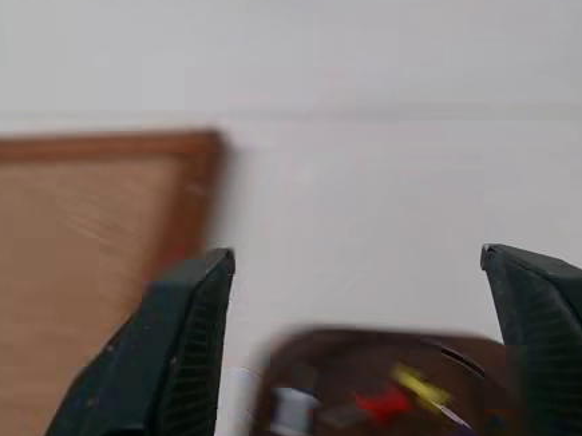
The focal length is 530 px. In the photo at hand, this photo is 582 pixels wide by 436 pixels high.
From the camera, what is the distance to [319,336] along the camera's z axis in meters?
0.17

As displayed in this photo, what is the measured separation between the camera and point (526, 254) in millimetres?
93

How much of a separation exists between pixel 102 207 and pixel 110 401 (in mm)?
173

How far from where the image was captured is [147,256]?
20.1cm

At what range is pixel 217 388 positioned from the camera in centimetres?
8.5

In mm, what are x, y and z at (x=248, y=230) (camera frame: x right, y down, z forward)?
(-18, 5, 225)

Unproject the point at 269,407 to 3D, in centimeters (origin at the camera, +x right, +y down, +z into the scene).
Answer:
(-0.6, 5.6, 15.7)

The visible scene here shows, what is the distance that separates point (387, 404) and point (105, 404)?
0.365 ft

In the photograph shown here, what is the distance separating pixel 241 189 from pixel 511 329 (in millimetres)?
165

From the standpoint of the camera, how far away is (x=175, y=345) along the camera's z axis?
67 millimetres

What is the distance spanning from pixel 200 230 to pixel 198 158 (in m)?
0.04

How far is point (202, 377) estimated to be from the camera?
76mm

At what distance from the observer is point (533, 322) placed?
0.270ft

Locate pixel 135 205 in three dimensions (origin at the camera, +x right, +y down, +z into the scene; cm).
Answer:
(-6.4, -0.5, 22.1)

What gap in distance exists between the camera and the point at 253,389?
16.1 cm

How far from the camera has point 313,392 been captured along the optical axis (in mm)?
158
